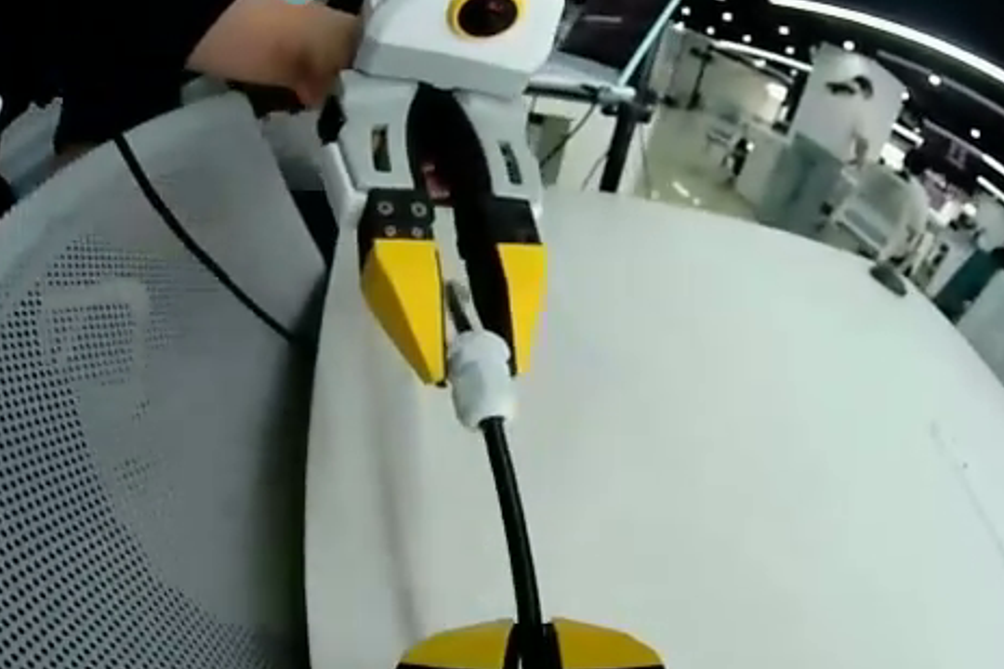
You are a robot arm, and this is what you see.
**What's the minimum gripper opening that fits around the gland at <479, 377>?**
Probably around 19 mm.

